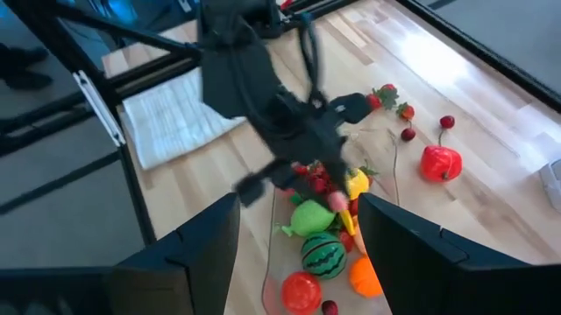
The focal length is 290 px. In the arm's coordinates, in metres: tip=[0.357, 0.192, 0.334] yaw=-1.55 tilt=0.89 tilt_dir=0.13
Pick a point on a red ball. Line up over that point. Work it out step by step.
Red ball: pixel (301, 284)
Where the gripper would land: (319, 286)
Error right in the image ≈ -0.023 m
Error up in the image ≈ 0.001 m
Image right, in the arm's axes = (cos(yaw), sin(yaw)) = (cos(-1.55), sin(-1.55)) = (0.021, -1.000)
Image up, in the arm's axes = (-sin(yaw), cos(yaw)) = (1.000, 0.021)
Move = error right * image right + error up * image up = -0.023 * (0.021, -1.000) + 0.001 * (1.000, 0.021) = (0.001, 0.023) m
Target = tip + move = (0.357, 0.192) + (0.001, 0.023) = (0.358, 0.215) m
Length of the move = sqrt(0.001^2 + 0.023^2) = 0.023 m
Lined up before the move (within 0.02 m)? 0.023 >= 0.02, so no
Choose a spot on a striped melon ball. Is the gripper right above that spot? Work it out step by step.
Striped melon ball: pixel (324, 254)
Where the gripper would land: (319, 286)
Error right in the image ≈ 0.010 m
Error up in the image ≈ 0.036 m
Image right, in the arm's axes = (cos(yaw), sin(yaw)) = (cos(-1.55), sin(-1.55)) = (0.021, -1.000)
Image up, in the arm's axes = (-sin(yaw), cos(yaw)) = (1.000, 0.021)
Move = error right * image right + error up * image up = 0.010 * (0.021, -1.000) + 0.036 * (1.000, 0.021) = (0.036, -0.009) m
Target = tip + move = (0.357, 0.192) + (0.036, -0.009) = (0.393, 0.183) m
Length of the move = sqrt(0.036^2 + (-0.009)^2) = 0.037 m
Lined up (within 0.02 m)? 0.037 >= 0.02, so no
